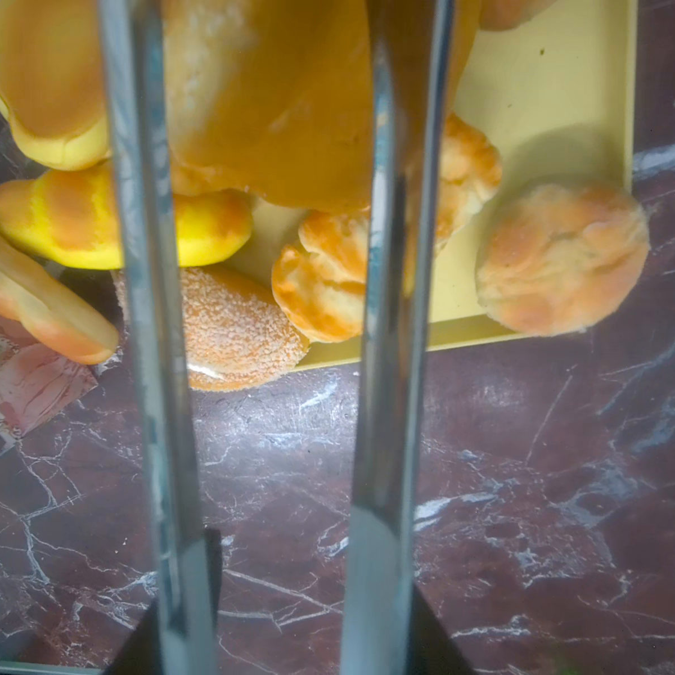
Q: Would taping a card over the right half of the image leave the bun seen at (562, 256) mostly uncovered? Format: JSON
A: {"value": "no"}
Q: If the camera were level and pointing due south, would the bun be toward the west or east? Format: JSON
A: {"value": "west"}
